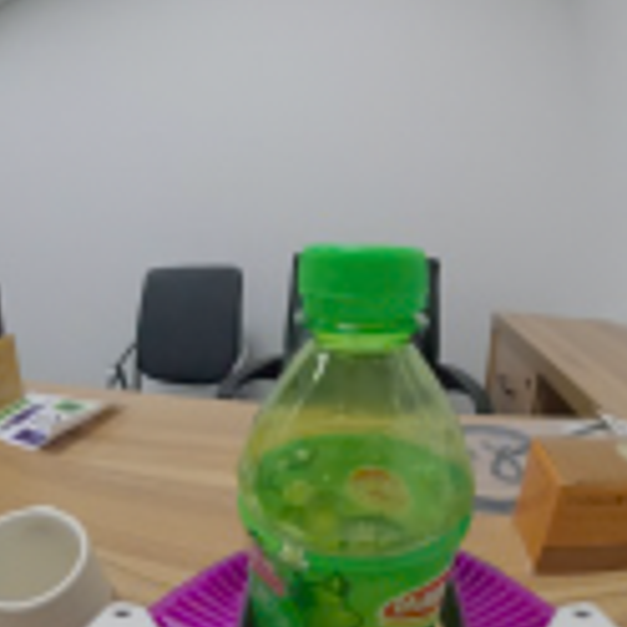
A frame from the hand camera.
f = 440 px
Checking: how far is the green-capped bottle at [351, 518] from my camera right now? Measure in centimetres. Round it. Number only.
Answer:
8
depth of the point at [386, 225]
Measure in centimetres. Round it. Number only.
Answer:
153
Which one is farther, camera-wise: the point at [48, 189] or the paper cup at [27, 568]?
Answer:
point at [48, 189]
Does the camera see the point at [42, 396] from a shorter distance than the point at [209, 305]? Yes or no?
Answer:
yes
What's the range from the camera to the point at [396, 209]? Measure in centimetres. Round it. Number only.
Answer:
152
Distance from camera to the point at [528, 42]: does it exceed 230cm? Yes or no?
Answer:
no
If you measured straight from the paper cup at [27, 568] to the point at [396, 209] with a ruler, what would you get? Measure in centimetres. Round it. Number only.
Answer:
151
